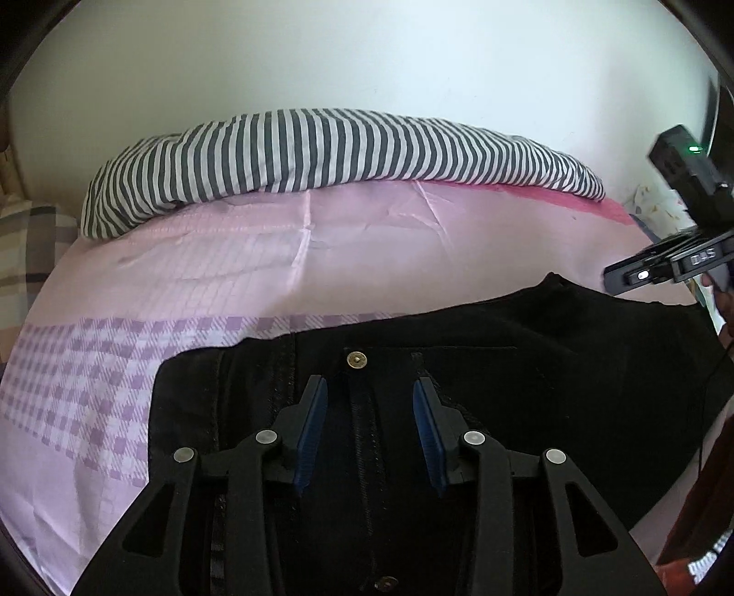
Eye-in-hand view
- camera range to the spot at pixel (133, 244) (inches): 10.3
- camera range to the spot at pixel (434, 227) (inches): 11.7
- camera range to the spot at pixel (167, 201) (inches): 10.6
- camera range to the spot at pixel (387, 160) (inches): 13.0
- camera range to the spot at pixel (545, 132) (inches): 18.2
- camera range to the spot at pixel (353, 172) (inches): 13.1
